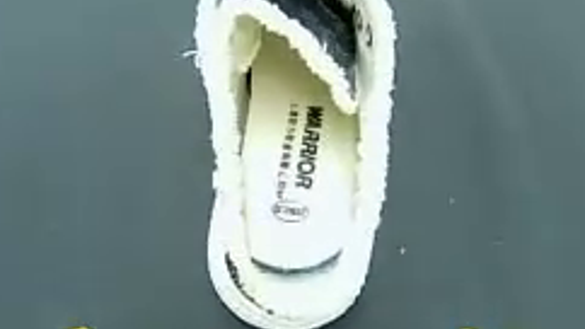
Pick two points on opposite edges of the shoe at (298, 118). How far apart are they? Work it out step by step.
Actual size ~ 7.9 cm
Opposite edges: (210, 123), (391, 113)
Size in the image = sqrt((391 - 210)**2 + (123 - 113)**2) = 181 px
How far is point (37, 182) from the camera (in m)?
0.27
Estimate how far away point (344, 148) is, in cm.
25.4
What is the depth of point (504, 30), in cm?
34.3
